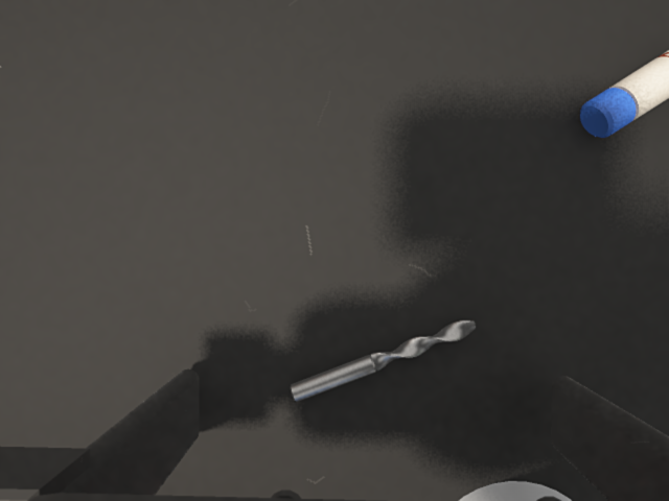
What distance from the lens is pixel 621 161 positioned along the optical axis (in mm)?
130

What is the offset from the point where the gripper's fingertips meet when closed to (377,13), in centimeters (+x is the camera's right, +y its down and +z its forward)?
(0.2, -12.4, 0.5)

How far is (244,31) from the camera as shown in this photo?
0.425 ft

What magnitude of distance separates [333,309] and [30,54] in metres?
0.126

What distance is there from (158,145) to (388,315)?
3.60 inches

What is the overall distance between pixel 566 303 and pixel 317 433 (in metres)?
0.090

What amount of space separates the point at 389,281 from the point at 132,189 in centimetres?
8.7

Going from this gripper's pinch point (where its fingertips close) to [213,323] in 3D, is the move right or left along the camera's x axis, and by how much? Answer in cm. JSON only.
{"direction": "left", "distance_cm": 5.1}

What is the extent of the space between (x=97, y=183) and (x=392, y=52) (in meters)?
0.103

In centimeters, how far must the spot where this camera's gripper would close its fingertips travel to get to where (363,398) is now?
0.6

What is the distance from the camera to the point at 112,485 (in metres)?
0.077

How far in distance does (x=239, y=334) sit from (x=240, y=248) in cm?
2.7

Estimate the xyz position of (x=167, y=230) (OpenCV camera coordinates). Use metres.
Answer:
(-0.053, -0.007, 0.130)

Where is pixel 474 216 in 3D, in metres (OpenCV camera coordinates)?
(0.045, -0.011, 0.130)

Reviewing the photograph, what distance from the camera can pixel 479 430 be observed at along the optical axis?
0.130 m

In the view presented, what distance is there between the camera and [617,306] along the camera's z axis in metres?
0.130

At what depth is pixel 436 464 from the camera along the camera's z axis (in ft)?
0.427

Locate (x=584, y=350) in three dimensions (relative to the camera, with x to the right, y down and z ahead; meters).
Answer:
(0.080, 0.032, 0.130)

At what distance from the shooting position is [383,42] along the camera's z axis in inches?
5.10

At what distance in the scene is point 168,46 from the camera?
0.425ft

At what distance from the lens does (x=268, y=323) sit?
130mm
